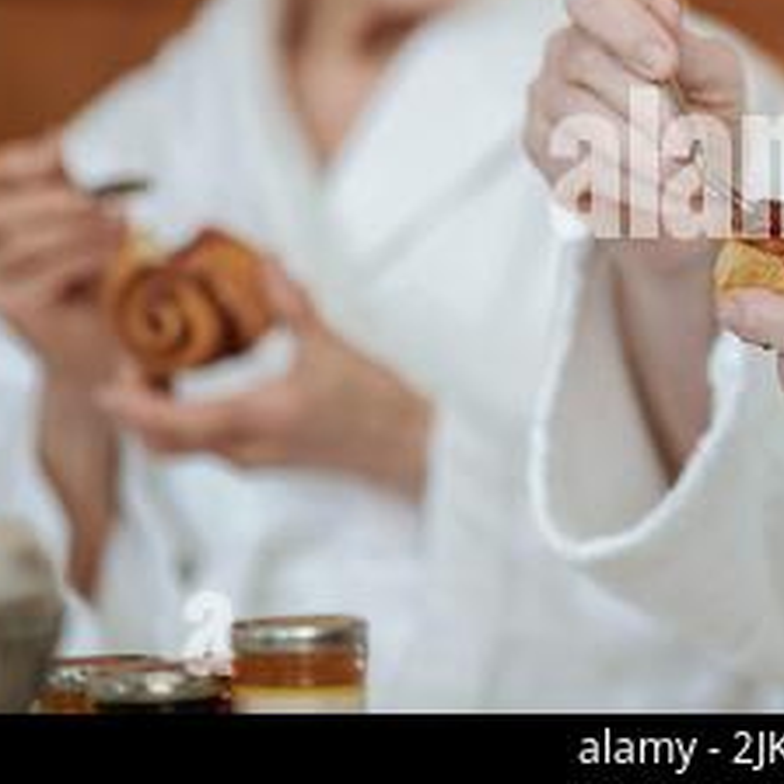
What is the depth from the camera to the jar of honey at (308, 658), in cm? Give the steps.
Edge pixels: (231, 663), (368, 663)
Actual span across the view ~ 5.6 cm
Apparent span = 368 - 231 = 137 px
Focal length ~ 2560 px
Depth = focal length * actual span / apparent span = 2560 * 5.6 / 137 = 104.6 cm
